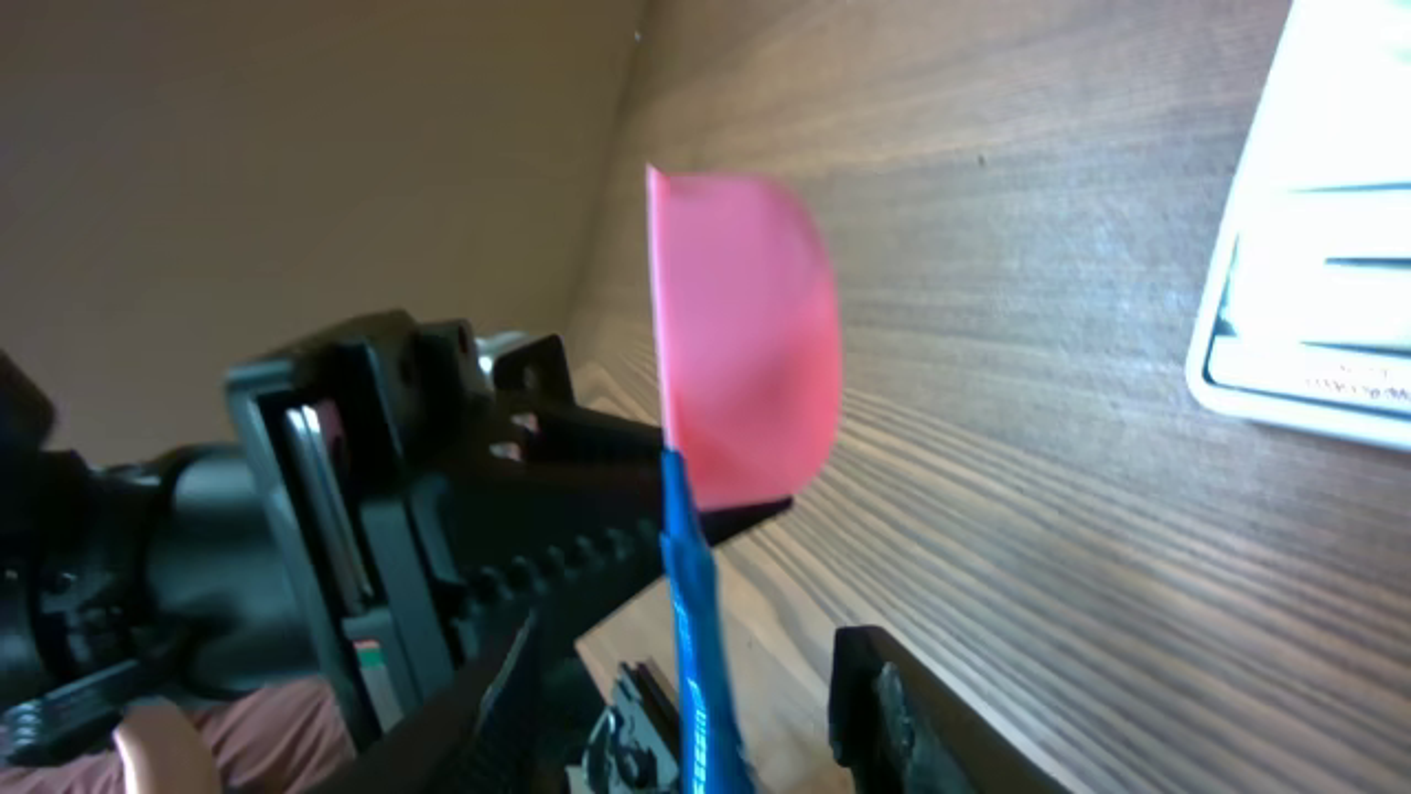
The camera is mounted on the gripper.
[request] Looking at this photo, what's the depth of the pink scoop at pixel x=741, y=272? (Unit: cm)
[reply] About 13.4 cm.
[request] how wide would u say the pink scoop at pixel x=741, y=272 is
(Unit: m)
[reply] 0.036 m, roughly.
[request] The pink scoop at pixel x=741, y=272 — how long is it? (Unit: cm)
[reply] It's 6.5 cm long.
